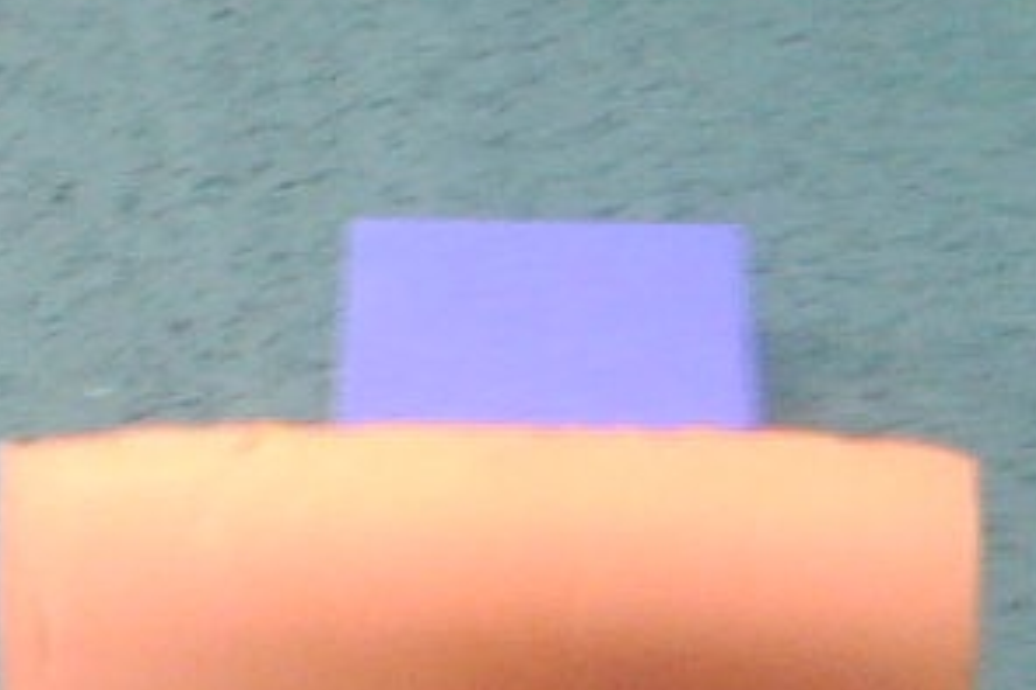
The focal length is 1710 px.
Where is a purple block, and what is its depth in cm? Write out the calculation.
Pixel: (589, 327)
Edge pixels: (345, 320), (751, 326)
Size in the image = sqrt((751 - 345)^2 + (326 - 320)^2) = 406 px
Physical size: about 6.0 cm
Depth = focal length * physical size / size in the image = 1710 * 6.0 / 406 = 25.3 cm
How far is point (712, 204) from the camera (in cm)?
33.7
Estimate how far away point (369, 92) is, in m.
0.354
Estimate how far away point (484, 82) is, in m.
0.355
